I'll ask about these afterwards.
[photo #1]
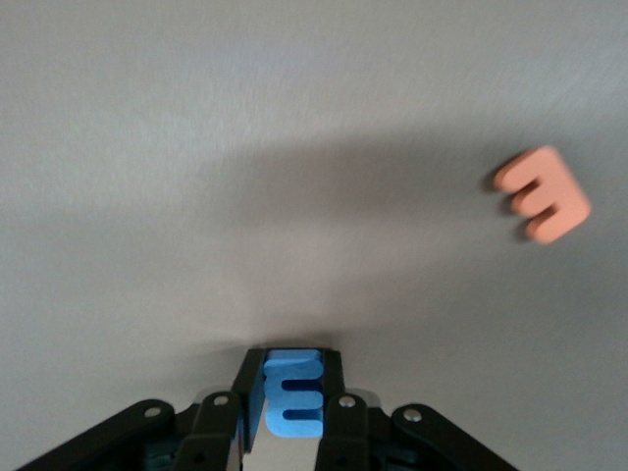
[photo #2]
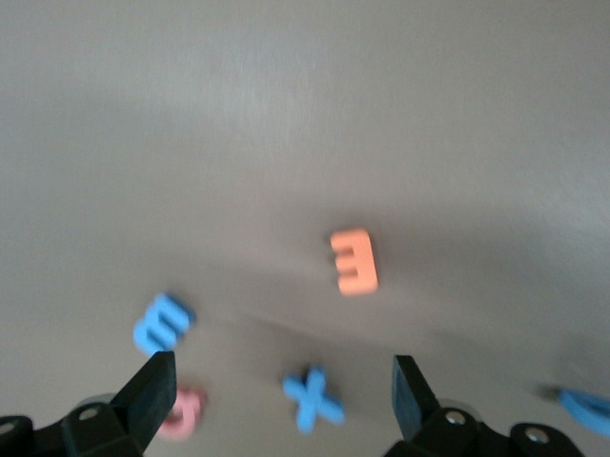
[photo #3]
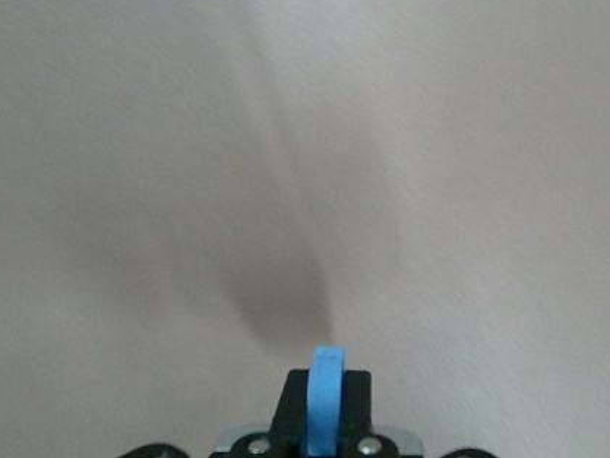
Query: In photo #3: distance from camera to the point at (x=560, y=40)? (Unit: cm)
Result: It's roughly 17.0 cm from the lens.
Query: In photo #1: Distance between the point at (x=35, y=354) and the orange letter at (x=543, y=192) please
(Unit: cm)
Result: About 21.9 cm.
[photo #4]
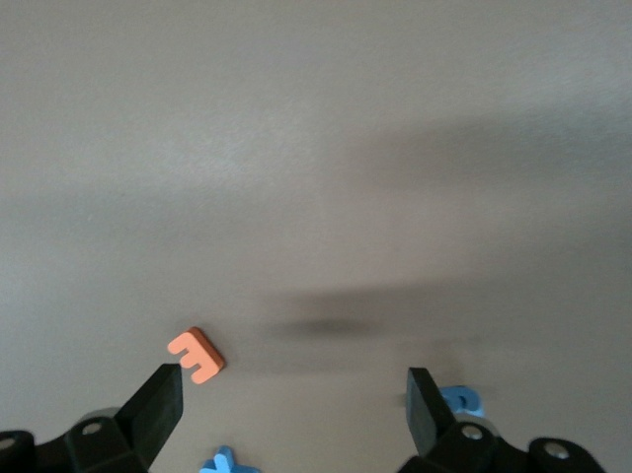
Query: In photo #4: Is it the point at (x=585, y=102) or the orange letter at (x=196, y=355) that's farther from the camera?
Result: Probably the orange letter at (x=196, y=355).
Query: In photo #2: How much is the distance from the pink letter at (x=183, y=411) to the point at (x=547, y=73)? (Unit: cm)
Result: Estimated: 27.3 cm.
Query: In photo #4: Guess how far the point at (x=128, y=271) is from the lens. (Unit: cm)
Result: The camera is 23.3 cm from the point at (x=128, y=271).
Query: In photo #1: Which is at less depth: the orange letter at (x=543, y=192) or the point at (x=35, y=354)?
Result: The orange letter at (x=543, y=192) is the nearer one.
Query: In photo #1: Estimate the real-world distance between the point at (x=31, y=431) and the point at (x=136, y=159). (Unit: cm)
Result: They're about 13.8 cm apart.
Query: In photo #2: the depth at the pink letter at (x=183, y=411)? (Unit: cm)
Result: 22.7 cm from the camera.
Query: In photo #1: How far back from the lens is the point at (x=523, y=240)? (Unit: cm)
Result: Looks like 14.7 cm.
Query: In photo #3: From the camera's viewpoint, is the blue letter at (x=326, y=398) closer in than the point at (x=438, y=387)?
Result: yep
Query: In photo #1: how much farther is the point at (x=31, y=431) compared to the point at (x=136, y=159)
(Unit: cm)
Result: My estimate is 2.8 cm.
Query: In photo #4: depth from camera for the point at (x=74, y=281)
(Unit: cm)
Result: 24.0 cm, roughly.
